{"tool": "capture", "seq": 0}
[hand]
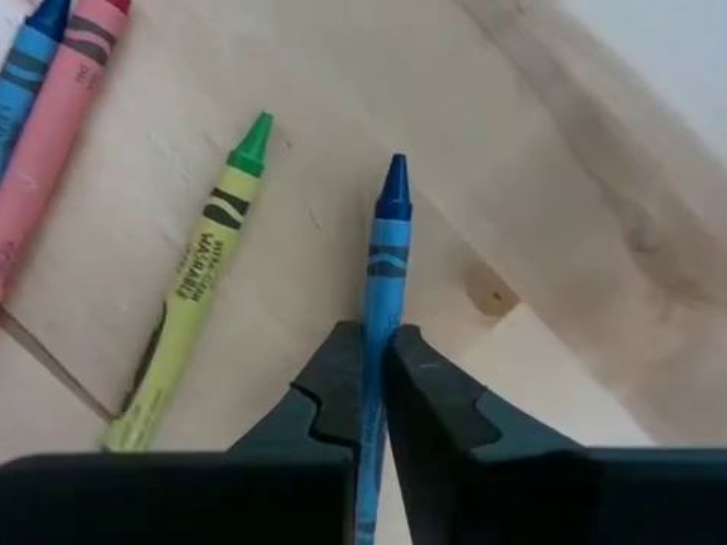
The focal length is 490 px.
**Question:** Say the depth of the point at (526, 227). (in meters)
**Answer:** 0.116

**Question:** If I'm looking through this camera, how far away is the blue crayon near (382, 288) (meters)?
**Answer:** 0.101

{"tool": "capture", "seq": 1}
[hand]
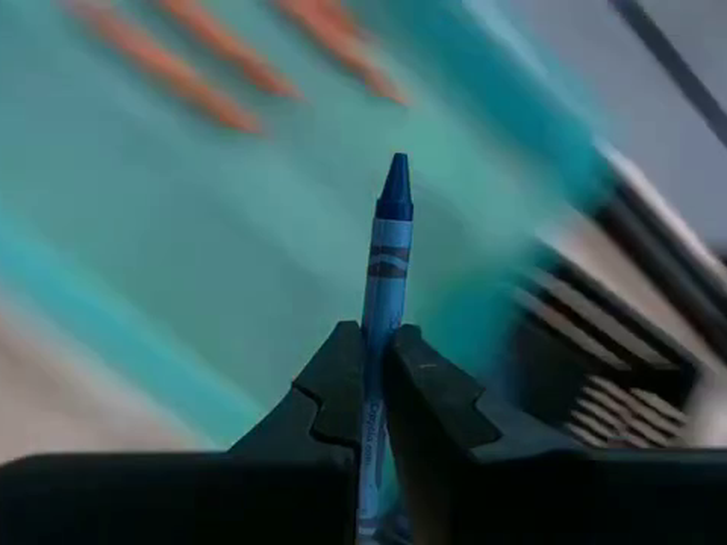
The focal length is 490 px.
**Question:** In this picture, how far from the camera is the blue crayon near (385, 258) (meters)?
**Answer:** 0.101

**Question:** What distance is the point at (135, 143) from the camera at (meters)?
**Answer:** 0.208

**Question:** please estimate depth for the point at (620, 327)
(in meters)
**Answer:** 0.226

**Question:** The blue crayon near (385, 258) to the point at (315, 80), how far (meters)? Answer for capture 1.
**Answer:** 0.158

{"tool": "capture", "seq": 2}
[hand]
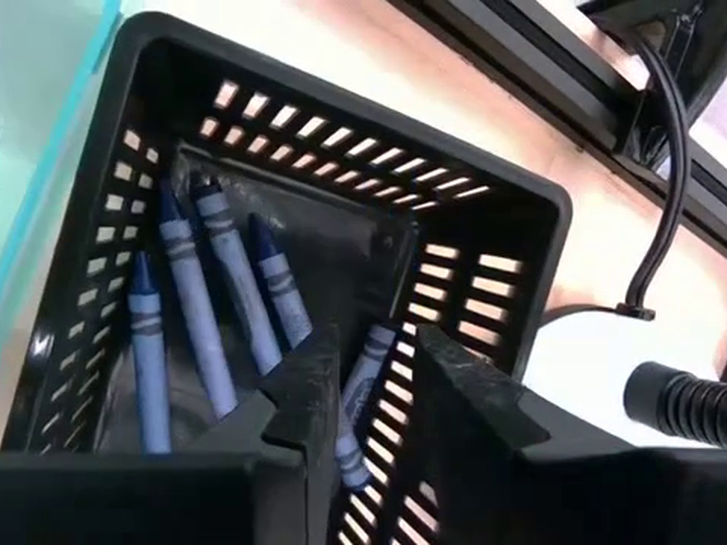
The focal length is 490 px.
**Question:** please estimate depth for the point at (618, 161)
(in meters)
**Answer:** 0.185

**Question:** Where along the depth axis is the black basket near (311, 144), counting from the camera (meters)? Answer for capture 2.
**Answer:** 0.127

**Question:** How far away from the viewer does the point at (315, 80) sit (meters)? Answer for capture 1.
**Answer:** 0.230

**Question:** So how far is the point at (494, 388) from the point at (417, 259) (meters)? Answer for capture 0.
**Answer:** 0.036

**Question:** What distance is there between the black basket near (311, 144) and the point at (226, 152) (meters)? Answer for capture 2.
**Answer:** 0.028

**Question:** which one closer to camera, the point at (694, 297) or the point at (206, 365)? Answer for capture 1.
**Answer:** point at (206, 365)

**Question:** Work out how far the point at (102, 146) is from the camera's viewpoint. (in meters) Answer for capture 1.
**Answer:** 0.204

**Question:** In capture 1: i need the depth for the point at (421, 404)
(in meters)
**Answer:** 0.077

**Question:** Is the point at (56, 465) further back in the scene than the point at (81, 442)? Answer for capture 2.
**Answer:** No.

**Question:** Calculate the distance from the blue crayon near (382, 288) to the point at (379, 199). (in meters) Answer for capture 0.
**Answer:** 0.018

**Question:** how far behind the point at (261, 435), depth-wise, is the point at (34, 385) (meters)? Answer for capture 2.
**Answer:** 0.025

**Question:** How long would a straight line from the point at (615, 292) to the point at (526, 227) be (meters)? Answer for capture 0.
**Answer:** 0.027

